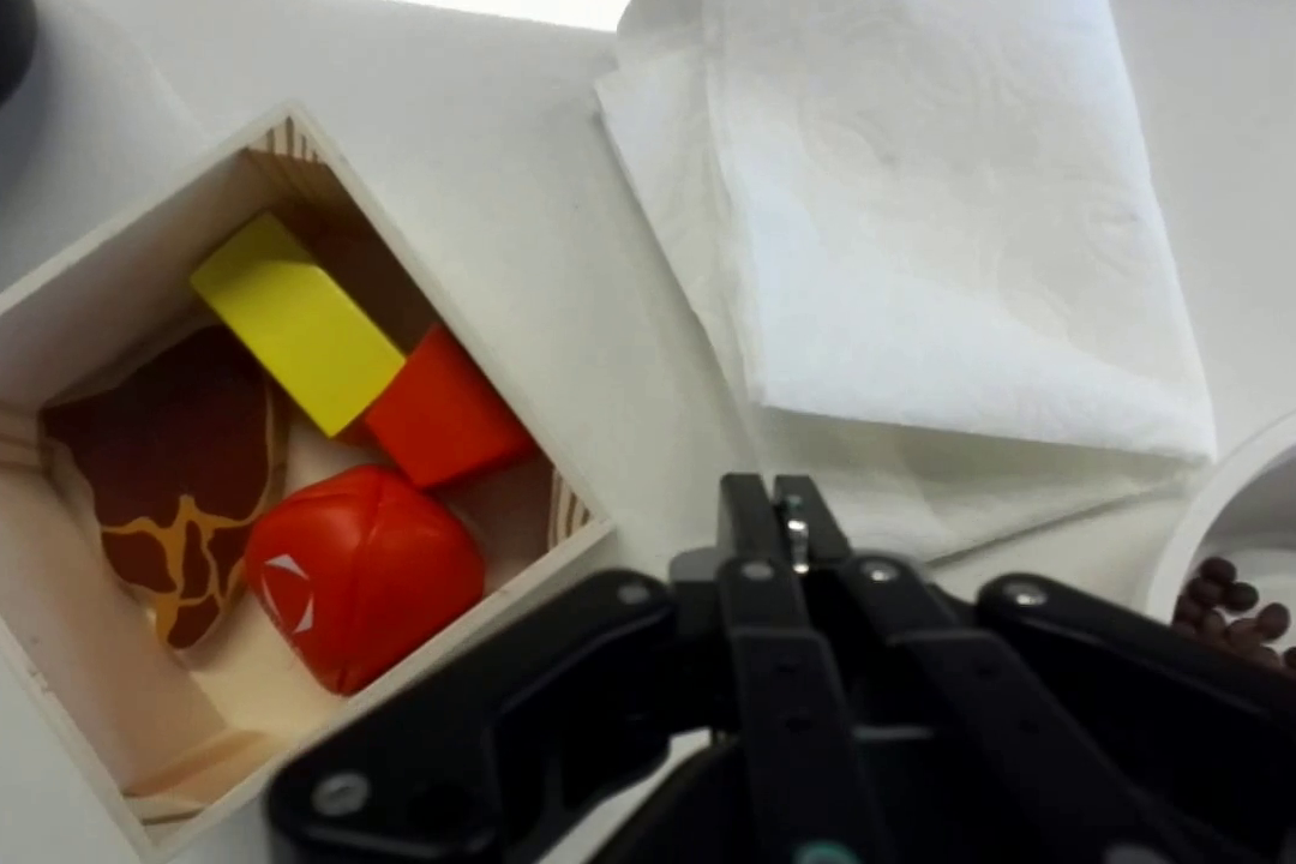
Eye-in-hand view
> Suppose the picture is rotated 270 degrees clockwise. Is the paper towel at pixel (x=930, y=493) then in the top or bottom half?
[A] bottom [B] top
B
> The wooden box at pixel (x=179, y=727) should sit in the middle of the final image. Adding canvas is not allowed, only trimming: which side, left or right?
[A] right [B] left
A
